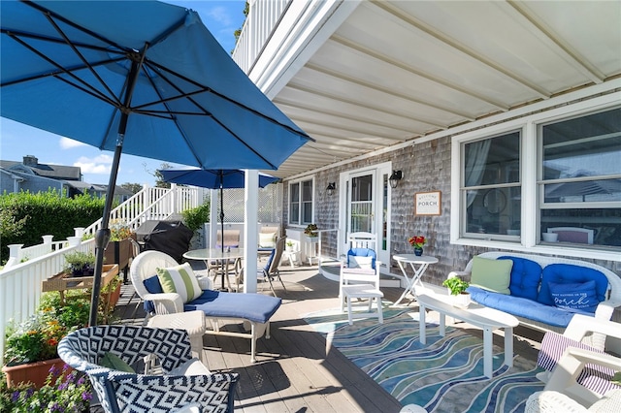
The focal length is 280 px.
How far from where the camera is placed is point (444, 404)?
6.81 feet

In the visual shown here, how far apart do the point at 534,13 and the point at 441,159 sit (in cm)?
285

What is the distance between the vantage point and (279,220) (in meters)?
11.6

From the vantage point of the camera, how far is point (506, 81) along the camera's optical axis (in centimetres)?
310

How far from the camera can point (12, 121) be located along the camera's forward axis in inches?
82.4

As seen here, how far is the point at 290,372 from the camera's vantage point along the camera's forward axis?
246cm

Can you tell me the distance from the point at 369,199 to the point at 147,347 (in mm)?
5495

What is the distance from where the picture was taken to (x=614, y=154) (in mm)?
3018

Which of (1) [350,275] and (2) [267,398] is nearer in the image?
(2) [267,398]

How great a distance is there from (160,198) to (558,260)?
9.60m

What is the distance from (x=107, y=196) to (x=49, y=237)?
3.77m

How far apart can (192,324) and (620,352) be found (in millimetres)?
4155

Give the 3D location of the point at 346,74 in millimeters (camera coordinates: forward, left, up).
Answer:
(2902, -372, 1354)

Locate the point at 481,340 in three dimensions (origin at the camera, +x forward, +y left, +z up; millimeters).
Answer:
(3133, -1890, -1483)

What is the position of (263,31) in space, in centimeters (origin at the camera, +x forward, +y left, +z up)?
(330, 55, 204)

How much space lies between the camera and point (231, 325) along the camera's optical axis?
345 centimetres

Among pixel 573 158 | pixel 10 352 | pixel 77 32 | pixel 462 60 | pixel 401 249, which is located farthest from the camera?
pixel 401 249

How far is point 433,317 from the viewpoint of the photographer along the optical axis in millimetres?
3871

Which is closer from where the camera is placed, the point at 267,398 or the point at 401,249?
the point at 267,398

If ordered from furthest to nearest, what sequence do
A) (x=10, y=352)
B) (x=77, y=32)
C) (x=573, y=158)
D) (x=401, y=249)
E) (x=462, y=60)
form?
1. (x=401, y=249)
2. (x=573, y=158)
3. (x=462, y=60)
4. (x=10, y=352)
5. (x=77, y=32)

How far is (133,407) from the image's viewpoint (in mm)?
1208

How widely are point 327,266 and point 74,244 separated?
495 centimetres

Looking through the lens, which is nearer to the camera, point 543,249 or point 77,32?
point 77,32
